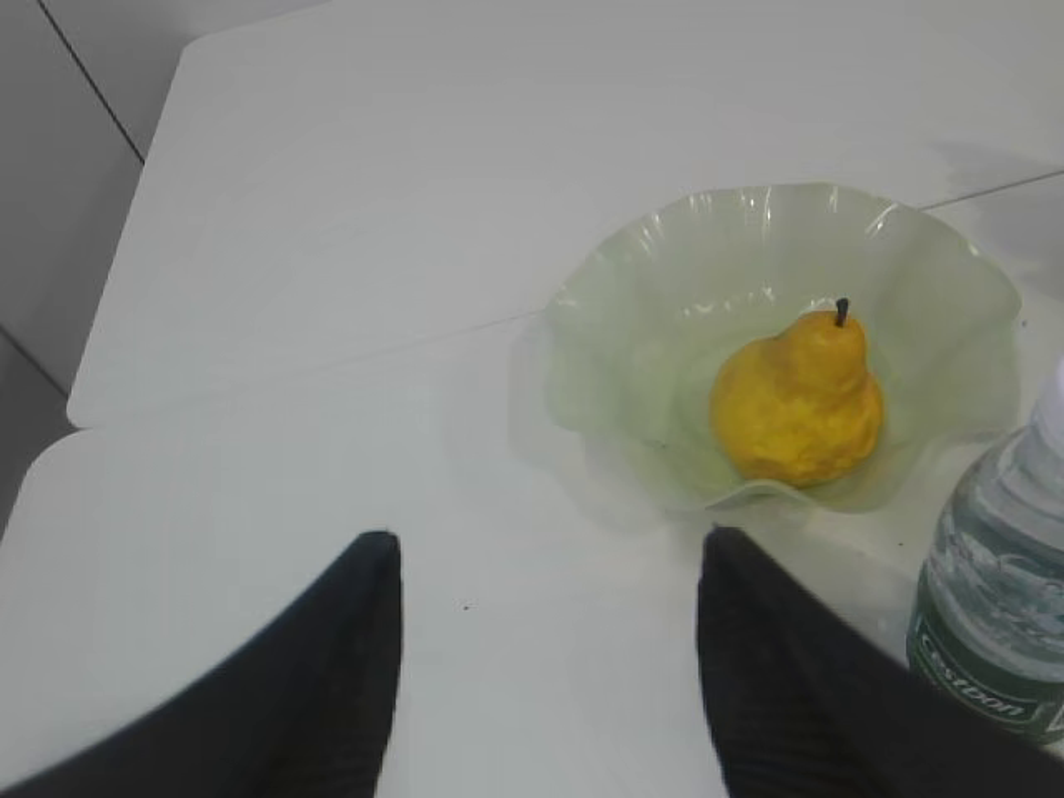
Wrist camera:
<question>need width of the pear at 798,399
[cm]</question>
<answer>approximately 7.2cm</answer>
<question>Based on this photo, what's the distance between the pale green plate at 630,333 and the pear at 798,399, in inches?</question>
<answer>approximately 5.0in</answer>
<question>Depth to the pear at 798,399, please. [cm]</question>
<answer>approximately 34.3cm</answer>
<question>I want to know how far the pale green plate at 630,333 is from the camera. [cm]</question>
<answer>approximately 45.1cm</answer>
